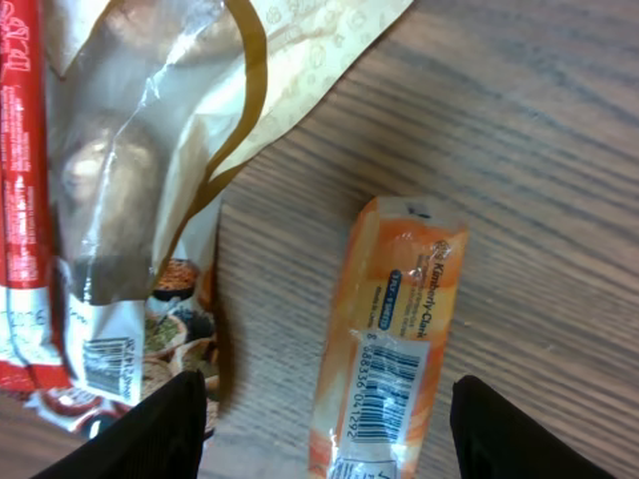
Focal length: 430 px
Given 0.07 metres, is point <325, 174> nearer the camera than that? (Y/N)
N
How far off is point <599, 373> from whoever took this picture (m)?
about 0.140 metres
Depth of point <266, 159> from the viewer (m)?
about 0.150 metres
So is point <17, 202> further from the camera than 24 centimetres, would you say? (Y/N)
N
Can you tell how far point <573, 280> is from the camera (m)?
about 0.137 metres
